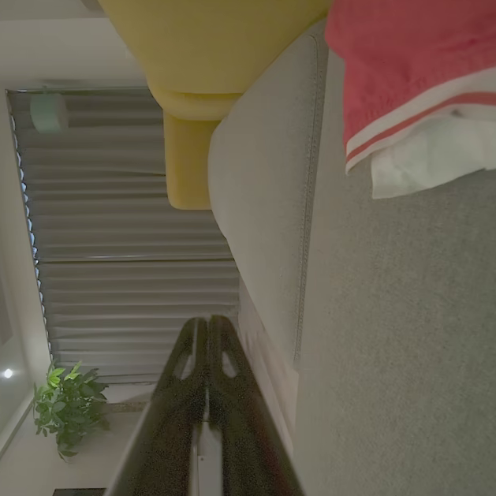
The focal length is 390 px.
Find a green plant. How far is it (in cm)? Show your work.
Position in the image: (68, 417)
Edge pixels: (68, 372), (72, 455)
Apparent size = √((72 − 68)² + (455 − 372)²) = 83 px
Real size ≈ 72.8 cm
Distance = focal length × real size ÷ apparent size = 390 × 72.8 ÷ 83 = 342.1 cm
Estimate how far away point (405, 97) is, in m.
0.16
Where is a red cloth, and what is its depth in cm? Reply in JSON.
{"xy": [415, 32], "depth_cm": 13.6}
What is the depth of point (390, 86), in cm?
16.3
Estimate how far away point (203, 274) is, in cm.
390.8
